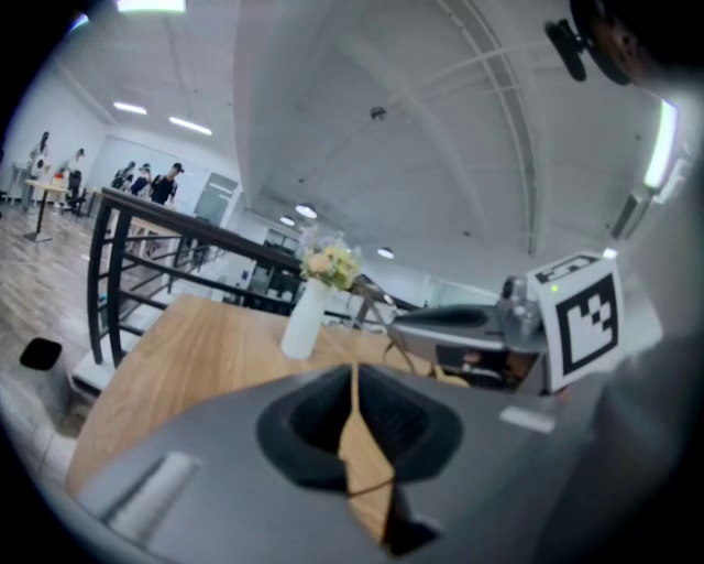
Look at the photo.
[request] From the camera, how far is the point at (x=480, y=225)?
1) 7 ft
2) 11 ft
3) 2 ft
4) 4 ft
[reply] 2) 11 ft
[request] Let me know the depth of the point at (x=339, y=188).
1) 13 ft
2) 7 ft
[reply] 1) 13 ft
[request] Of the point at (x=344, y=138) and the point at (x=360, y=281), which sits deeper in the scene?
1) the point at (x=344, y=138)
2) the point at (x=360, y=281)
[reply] 1) the point at (x=344, y=138)
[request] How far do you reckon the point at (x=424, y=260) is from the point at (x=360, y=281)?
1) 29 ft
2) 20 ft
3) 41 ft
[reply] 2) 20 ft
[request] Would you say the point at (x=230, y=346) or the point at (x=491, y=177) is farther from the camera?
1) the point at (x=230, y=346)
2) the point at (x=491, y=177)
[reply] 2) the point at (x=491, y=177)
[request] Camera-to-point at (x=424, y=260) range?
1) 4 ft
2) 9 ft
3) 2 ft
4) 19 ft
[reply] 4) 19 ft
